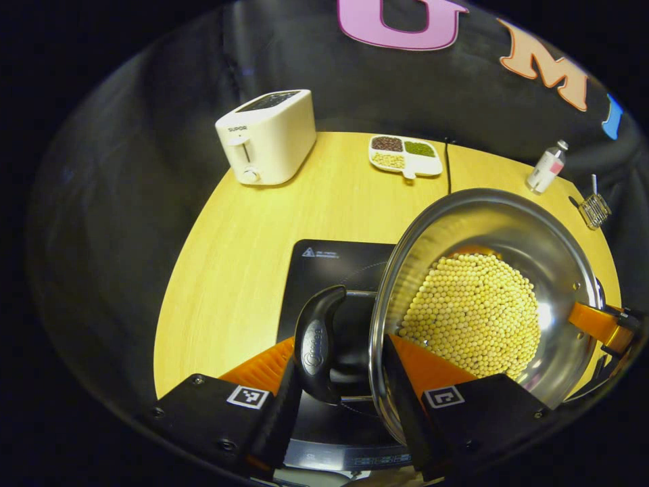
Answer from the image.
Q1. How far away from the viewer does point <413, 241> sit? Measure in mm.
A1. 129

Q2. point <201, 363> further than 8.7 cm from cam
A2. Yep.

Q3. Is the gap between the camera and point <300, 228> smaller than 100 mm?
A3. Nope.

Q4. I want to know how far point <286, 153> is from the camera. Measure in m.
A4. 0.333

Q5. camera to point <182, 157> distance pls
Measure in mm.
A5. 337

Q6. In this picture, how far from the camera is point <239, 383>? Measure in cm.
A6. 7.5

